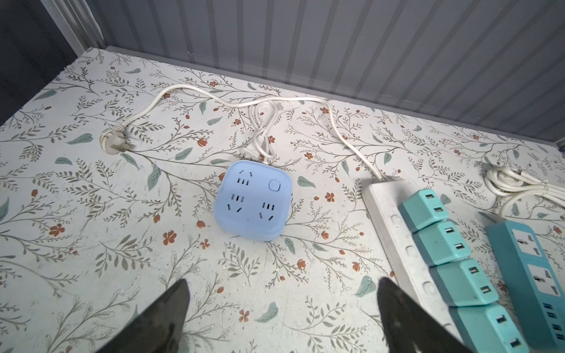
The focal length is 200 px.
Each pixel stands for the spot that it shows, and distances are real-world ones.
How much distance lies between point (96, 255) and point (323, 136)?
0.372m

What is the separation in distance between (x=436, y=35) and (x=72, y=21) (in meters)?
0.712

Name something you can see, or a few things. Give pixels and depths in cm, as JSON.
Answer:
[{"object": "light blue rounded-square socket cube", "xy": [253, 201], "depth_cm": 26.5}]

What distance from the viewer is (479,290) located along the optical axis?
0.208 m

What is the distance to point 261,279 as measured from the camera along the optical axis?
24.9cm

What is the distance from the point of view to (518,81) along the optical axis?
42.7 centimetres

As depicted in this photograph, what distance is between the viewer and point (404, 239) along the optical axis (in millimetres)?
274

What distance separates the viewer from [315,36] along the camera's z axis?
1.309ft

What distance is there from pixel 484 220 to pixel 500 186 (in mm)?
86

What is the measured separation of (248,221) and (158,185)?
0.479ft

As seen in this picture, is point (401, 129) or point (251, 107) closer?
point (251, 107)

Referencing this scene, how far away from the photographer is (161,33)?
42.4 centimetres

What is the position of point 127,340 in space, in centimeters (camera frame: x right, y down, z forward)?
(-4.9, 4.8, 6.2)

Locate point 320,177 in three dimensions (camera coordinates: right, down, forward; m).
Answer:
(0.065, 0.002, 0.339)

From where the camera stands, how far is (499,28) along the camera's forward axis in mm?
359

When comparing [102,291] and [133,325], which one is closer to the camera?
[133,325]

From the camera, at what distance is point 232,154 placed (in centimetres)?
33.4

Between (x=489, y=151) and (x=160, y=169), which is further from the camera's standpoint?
(x=489, y=151)
